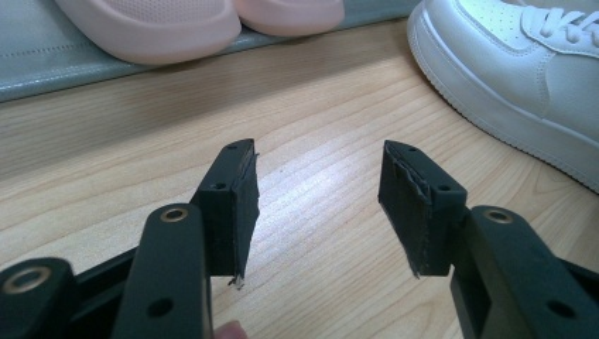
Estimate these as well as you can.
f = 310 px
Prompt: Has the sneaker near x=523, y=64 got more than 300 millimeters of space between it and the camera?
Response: No

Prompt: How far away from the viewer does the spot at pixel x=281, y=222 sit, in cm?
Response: It's about 16.0 centimeters away.

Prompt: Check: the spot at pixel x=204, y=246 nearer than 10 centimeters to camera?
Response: Yes

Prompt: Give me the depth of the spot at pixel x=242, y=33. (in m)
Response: The camera is 0.216 meters from the spot at pixel x=242, y=33.

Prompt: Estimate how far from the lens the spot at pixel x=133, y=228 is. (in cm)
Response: Roughly 13.8 centimeters from the viewpoint.

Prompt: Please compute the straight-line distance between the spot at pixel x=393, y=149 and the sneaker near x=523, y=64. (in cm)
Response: Somewhere around 18.9 centimeters.

